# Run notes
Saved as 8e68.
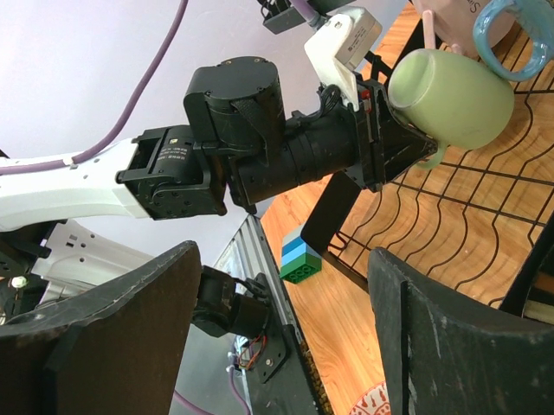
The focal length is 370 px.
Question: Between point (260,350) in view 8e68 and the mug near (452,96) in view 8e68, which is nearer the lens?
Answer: The nearer one is the mug near (452,96) in view 8e68.

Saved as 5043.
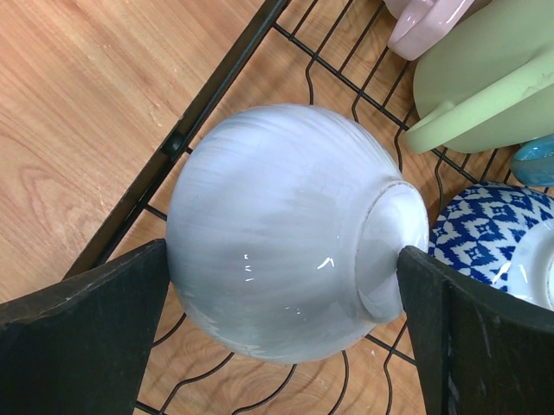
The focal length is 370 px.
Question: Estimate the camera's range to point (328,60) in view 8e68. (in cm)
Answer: Roughly 29 centimetres.

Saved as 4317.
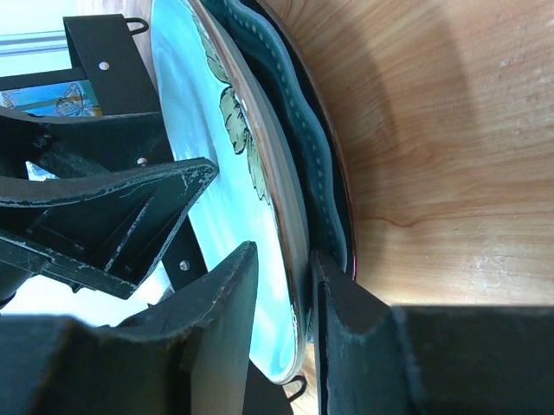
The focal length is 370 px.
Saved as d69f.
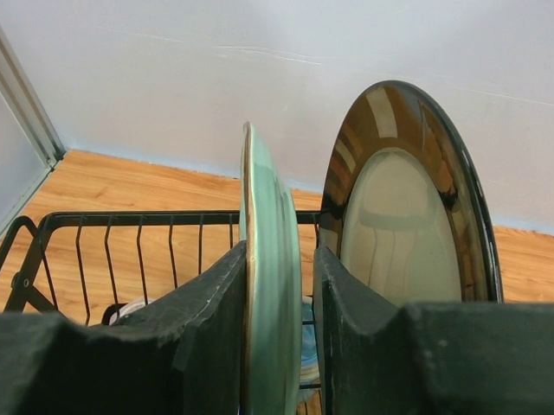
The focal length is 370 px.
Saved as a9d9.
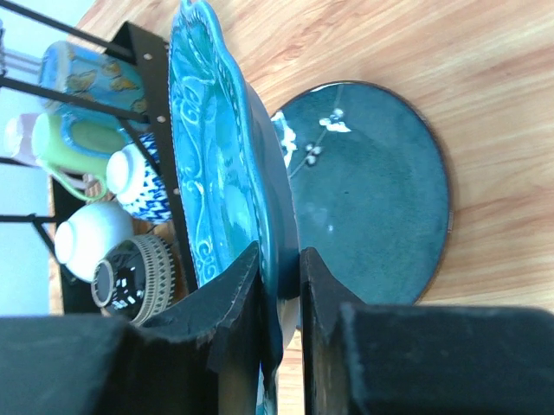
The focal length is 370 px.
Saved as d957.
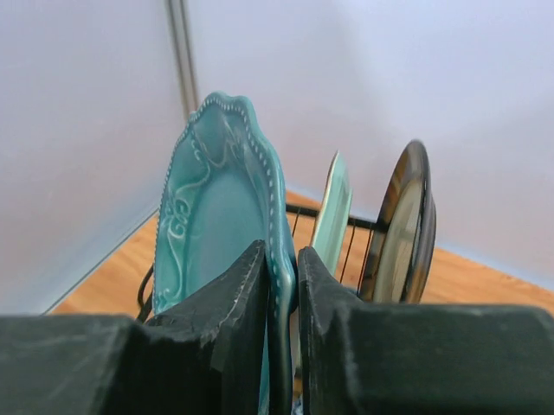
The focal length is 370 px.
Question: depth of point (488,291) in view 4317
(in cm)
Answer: I'd say 13 centimetres.

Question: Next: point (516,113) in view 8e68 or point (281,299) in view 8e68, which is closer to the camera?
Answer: Point (516,113) in view 8e68 is nearer the lens.

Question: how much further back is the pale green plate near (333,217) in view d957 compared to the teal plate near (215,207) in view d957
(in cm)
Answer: Around 7 centimetres, I think.

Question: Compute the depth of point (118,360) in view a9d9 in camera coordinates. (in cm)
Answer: That's 4 centimetres.

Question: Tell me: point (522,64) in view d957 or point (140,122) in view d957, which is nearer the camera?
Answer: It looks like point (522,64) in view d957 is nearer.

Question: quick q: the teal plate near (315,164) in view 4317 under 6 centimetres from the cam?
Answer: no

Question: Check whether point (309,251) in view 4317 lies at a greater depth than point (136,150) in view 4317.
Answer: no

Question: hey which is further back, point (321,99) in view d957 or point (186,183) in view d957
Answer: Point (321,99) in view d957 is the more distant one.

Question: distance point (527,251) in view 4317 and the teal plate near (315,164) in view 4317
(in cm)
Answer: Around 8 centimetres, point to point.

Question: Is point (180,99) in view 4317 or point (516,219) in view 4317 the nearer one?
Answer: point (516,219) in view 4317

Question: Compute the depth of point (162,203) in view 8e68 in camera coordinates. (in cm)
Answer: The camera is 33 centimetres from point (162,203) in view 8e68.

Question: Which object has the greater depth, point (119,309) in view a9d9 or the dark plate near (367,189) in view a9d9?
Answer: Farther: point (119,309) in view a9d9

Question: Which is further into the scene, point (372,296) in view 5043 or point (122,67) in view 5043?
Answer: It would be point (122,67) in view 5043.

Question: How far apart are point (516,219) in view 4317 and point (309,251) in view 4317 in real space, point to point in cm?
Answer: That's roughly 7 centimetres.

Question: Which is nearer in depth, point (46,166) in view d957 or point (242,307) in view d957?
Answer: point (242,307) in view d957

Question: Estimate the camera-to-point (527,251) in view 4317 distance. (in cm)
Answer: Maybe 11 centimetres.

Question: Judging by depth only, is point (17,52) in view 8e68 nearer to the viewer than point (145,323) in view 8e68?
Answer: no

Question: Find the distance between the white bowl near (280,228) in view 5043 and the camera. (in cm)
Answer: It's 12 centimetres away.

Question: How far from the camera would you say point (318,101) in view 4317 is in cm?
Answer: Close to 13 centimetres.

